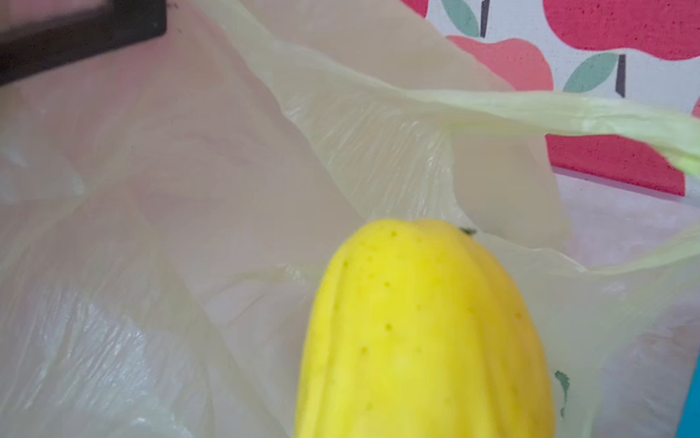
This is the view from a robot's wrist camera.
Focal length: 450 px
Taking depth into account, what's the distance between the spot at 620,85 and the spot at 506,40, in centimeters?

about 14.2 cm

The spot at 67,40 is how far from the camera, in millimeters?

about 137 mm

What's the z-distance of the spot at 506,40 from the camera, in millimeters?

about 535 mm

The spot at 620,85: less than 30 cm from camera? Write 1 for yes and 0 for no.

0

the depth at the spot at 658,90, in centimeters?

about 44.4 cm

